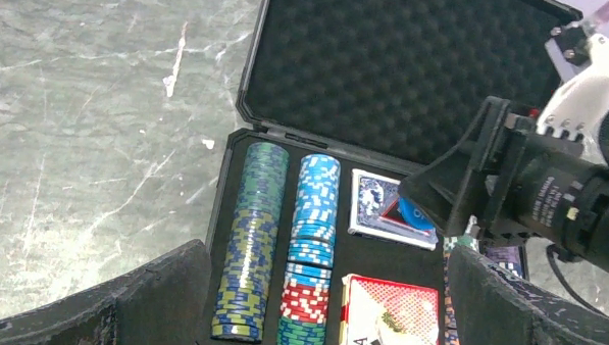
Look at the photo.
The z-distance from the camera to the spot at pixel (298,261) is 14.5 inches.
The z-distance from the camera to the spot at pixel (533,20) is 18.0 inches.
The z-distance from the camera to the spot at pixel (185,154) is 17.7 inches.
The z-distance from the camera to the spot at pixel (582,87) is 10.3 inches.
The z-distance from the camera to the spot at pixel (227,125) is 18.9 inches.
The z-distance from the camera to the spot at pixel (118,158) is 16.9 inches.
In the real scene, the spot at pixel (298,261) and the spot at pixel (253,334) are separated by 2.7 inches, point to point.
The distance of the spot at pixel (227,125) from the spot at pixel (582,87) is about 13.2 inches.
